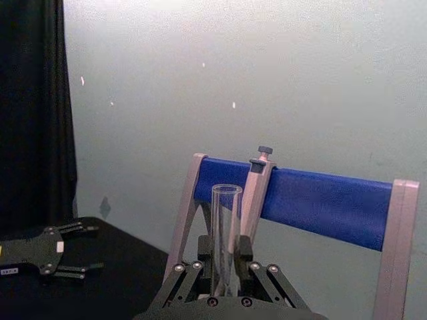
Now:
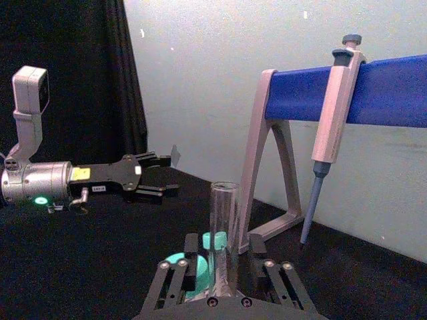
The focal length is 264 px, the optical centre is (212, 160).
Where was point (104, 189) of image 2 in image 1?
[16, 272]
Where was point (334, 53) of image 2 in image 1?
[251, 162]
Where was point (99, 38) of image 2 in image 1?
[32, 79]
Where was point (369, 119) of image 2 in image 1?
[277, 218]
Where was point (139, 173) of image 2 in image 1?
[61, 250]
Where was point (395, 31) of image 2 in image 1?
[300, 135]
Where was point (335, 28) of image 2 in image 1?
[257, 121]
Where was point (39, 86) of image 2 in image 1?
out of view
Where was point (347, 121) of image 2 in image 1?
[261, 216]
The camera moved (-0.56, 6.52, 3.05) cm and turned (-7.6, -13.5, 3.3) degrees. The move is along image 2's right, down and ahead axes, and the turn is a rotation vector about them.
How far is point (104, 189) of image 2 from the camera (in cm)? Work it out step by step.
Match in image 1: (16, 272)
Lens distortion: small
Without the rotation = (16, 272) rotated by (7.6, 13.5, -3.3) degrees = (110, 229)
Shift in y = 229 − 189 = 40 px
Pixels from centre = 229 − 160 = 69 px
Depth = (focal length × move down − pixels from centre × move ahead) ÷ shift = (264 × 6.52 − 69 × 3.05) ÷ 40 = (1721.28 − 210.45) ÷ 40 = 1510.83 ÷ 40 = 37.8 cm
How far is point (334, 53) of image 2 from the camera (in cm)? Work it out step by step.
Match in image 1: (251, 162)
Lens distortion: small
Without the rotation = (251, 162) rotated by (7.6, 13.5, -3.3) degrees = (318, 121)
Shift in y = 121 − 53 = 68 px
Pixels from centre = 121 − 160 = -39 px
Depth = (focal length × move down − pixels from centre × move ahead) ÷ shift = (264 × 6.52 − (-39) × 3.05) ÷ 68 = (1721.28 − (-118.95)) ÷ 68 = 1840.23 ÷ 68 = 27.1 cm
